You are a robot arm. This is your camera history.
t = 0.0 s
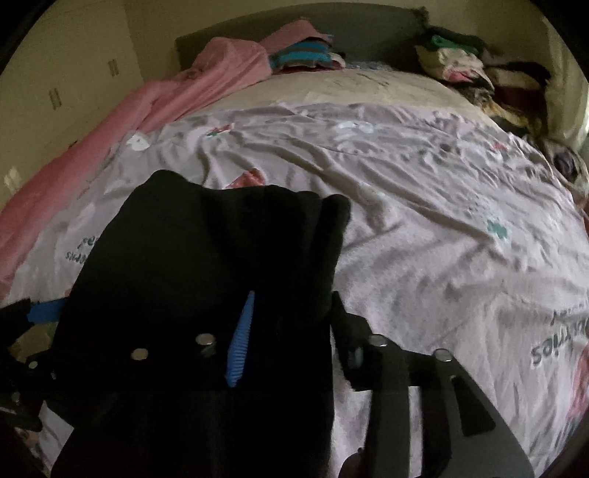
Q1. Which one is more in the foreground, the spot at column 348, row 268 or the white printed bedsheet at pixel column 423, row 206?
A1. spot at column 348, row 268

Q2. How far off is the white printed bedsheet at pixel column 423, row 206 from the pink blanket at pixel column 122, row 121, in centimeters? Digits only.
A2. 86.1

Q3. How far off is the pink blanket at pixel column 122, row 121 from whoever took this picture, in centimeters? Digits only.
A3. 51.8

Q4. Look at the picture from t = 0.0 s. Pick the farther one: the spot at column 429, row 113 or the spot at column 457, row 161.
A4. spot at column 429, row 113

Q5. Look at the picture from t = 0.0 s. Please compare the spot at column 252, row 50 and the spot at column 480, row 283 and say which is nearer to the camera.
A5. spot at column 480, row 283

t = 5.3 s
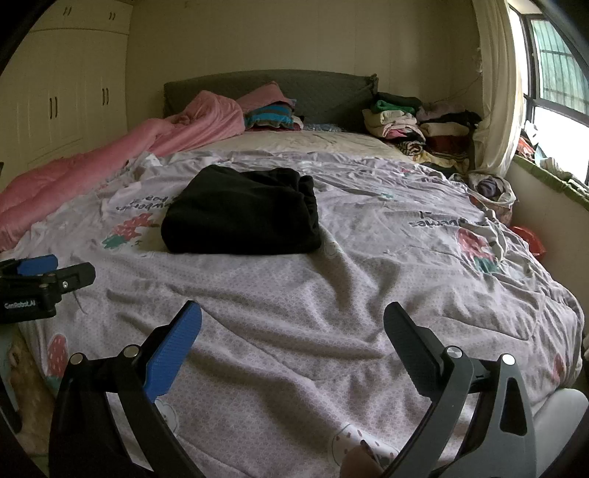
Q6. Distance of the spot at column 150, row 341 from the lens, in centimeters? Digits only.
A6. 6.8

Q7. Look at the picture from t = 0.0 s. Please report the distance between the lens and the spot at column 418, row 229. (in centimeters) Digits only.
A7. 17.8

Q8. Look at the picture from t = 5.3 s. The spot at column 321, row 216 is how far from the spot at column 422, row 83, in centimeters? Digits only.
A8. 256.4

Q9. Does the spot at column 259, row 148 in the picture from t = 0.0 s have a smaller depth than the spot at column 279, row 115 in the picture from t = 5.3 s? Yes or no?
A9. Yes.

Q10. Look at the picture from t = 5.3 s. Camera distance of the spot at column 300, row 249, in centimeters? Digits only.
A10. 26.5

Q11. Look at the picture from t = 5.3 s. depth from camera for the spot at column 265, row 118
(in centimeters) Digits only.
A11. 155.7

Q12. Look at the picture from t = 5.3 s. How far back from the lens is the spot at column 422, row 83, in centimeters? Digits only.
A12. 171.5

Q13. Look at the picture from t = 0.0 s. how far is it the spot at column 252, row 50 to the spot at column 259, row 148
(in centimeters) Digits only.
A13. 122.2

